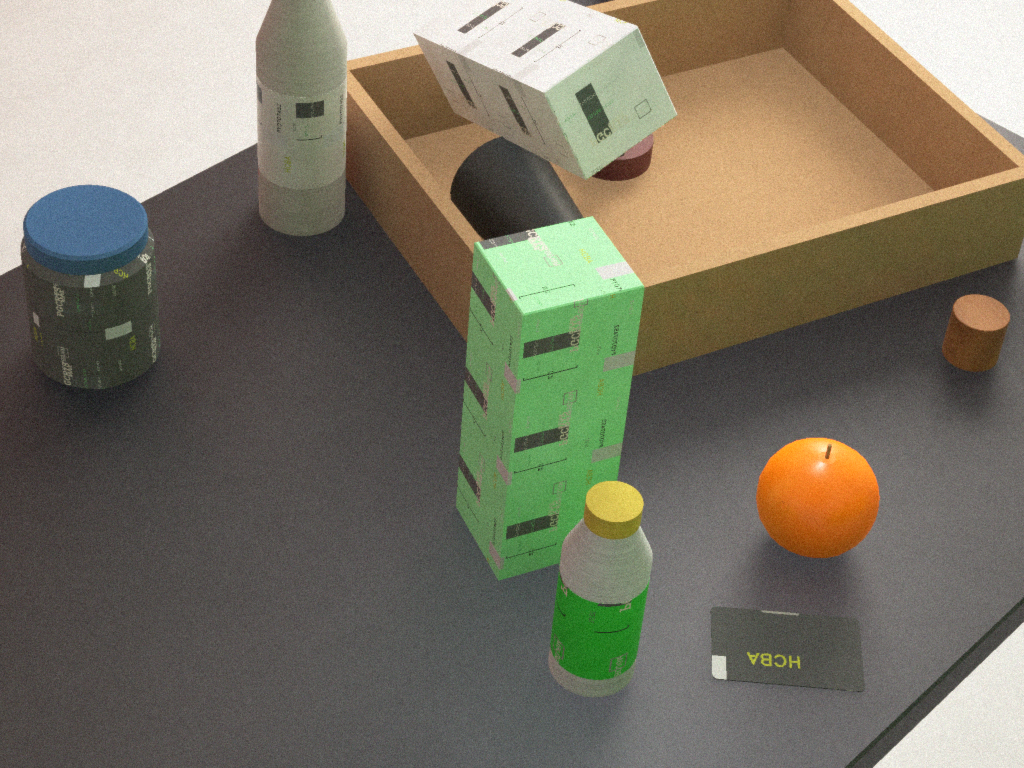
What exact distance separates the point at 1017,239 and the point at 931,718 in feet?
2.281

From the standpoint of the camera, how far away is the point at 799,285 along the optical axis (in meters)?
1.353

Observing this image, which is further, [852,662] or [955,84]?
[955,84]

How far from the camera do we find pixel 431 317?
1.361m

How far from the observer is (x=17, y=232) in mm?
2440

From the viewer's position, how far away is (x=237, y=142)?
2.603 metres

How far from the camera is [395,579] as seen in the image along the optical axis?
3.893 ft

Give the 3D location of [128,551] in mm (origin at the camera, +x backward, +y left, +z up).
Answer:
(-1189, 222, -97)

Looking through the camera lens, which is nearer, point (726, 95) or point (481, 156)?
point (481, 156)

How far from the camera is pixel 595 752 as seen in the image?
1.104 metres

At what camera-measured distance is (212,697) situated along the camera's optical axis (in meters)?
1.114

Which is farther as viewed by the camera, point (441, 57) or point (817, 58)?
point (817, 58)

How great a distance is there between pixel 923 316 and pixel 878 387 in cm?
8.5

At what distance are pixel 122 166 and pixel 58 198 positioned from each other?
1321 mm

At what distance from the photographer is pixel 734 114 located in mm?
1555

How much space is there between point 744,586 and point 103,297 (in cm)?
41.9

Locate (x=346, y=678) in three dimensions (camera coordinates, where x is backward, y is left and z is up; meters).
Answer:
(-1.130, 0.091, -0.162)
